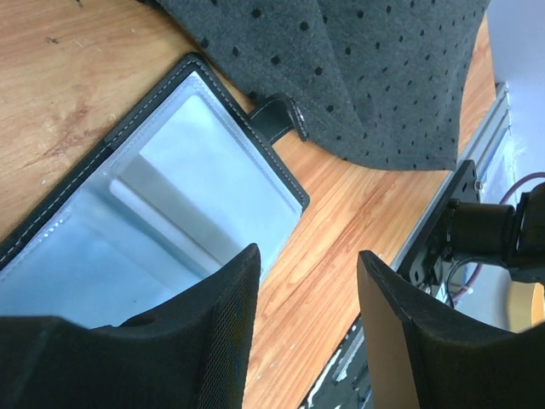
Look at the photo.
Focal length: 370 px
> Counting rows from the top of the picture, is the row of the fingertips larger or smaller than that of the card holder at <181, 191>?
Larger
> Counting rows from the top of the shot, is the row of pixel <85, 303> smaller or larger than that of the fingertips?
Larger
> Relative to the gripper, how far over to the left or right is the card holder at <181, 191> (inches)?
Left: 2.2 inches
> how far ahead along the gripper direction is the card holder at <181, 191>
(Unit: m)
0.022 meters
